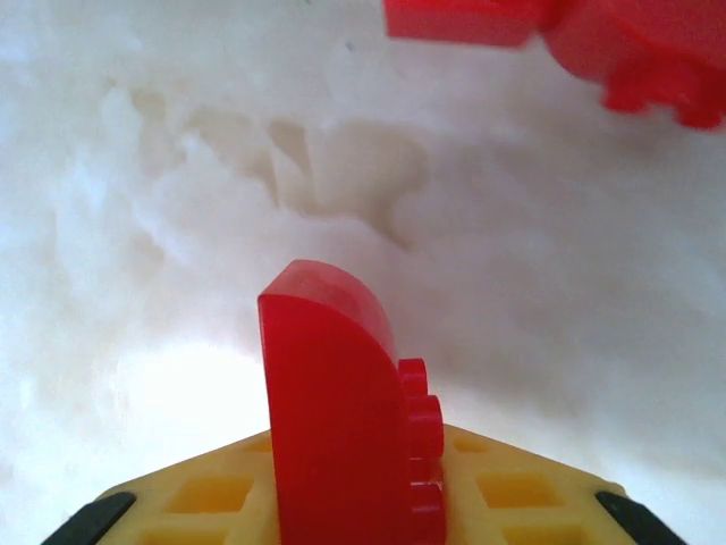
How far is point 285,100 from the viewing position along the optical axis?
0.351 ft

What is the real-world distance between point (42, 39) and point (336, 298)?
109 millimetres

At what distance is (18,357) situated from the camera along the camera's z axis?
0.414 ft

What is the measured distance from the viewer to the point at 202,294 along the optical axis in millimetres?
118

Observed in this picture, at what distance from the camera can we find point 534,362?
0.112 m

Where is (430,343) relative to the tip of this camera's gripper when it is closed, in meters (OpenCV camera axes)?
(0.016, -0.019, 0.020)

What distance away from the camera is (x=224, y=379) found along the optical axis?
121 millimetres

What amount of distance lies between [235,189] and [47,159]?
0.169ft

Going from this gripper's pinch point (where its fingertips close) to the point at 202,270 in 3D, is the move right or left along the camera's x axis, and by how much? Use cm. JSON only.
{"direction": "left", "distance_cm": 4.3}

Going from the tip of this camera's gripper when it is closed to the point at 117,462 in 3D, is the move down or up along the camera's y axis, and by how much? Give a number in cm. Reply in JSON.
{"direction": "down", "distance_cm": 1.9}

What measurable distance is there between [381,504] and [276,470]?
16mm

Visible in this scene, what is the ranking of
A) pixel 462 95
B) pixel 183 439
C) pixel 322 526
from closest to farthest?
1. pixel 322 526
2. pixel 462 95
3. pixel 183 439

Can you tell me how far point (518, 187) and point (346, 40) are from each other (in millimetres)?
53

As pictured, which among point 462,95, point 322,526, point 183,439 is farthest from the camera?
point 183,439

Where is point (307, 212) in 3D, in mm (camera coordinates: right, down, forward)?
(-14, -16, 111)

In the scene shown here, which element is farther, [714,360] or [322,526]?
[714,360]

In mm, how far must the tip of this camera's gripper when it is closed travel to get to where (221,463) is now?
32

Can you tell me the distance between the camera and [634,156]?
101mm

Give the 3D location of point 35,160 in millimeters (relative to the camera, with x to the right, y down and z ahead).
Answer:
(-86, -31, 116)

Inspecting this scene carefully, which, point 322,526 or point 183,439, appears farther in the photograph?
point 183,439

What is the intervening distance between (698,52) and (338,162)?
0.071 meters

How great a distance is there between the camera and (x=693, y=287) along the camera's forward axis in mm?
105

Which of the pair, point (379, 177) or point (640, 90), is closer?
point (640, 90)

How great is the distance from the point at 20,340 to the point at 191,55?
0.303 feet

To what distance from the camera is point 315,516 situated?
0.214ft

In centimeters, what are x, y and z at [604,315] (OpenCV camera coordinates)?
(5.9, 0.9, 10.8)

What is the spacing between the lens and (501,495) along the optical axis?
0.071 meters
